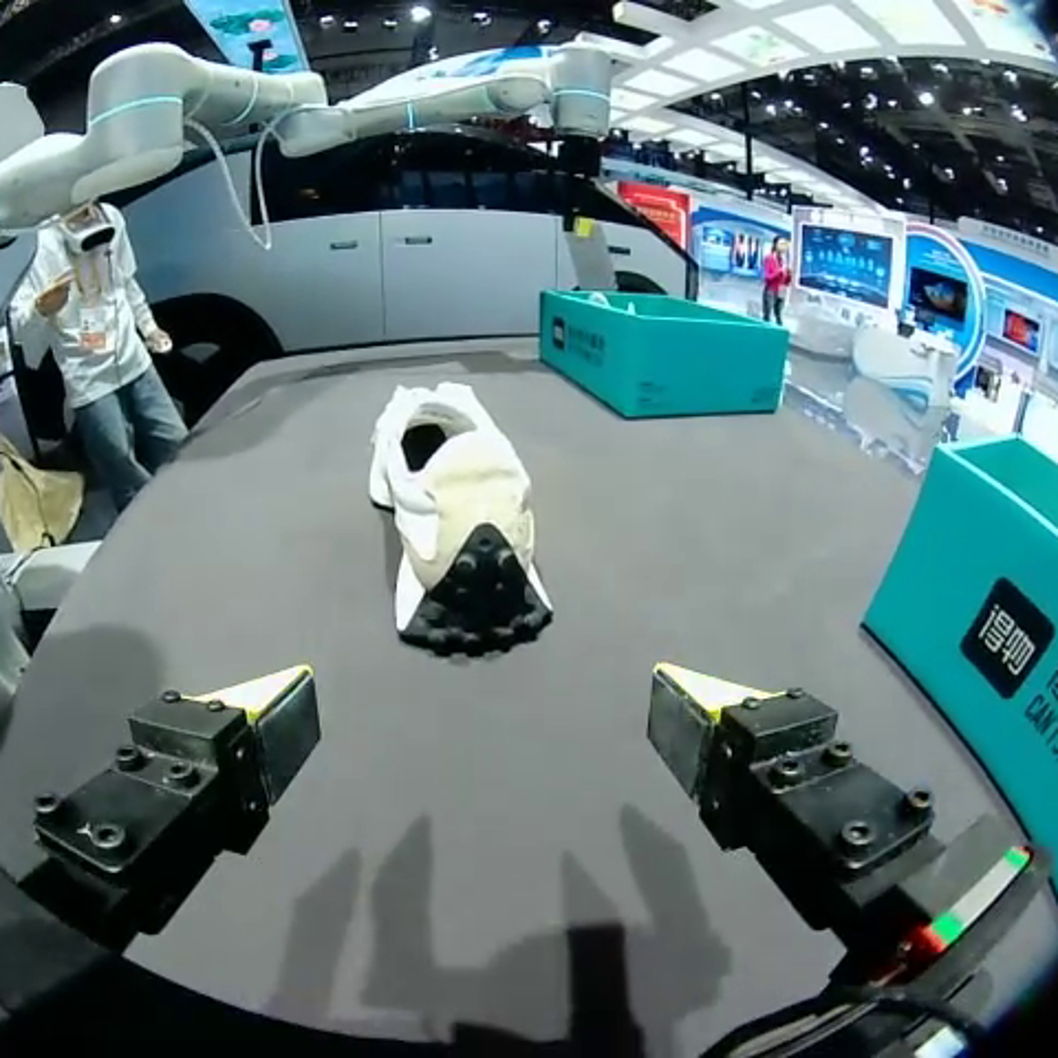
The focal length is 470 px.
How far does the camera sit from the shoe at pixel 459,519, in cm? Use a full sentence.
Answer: Measured from the camera, the shoe at pixel 459,519 is 22.2 centimeters away.
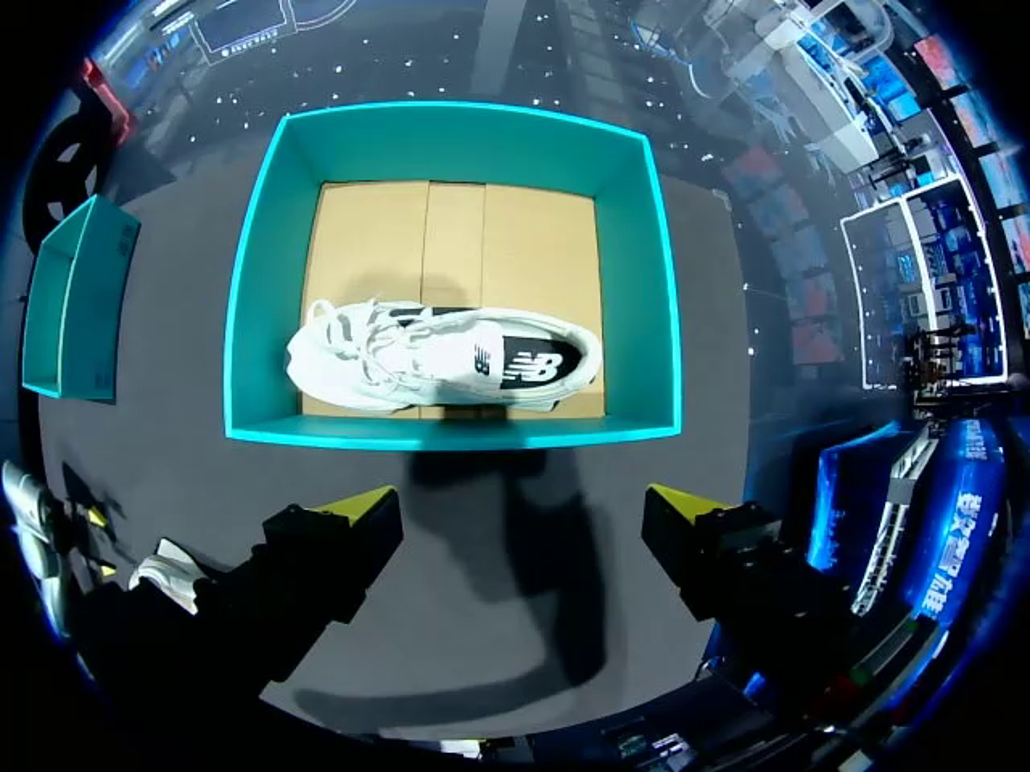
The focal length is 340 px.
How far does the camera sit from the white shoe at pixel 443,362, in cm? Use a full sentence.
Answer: Measured from the camera, the white shoe at pixel 443,362 is 26.7 centimeters away.
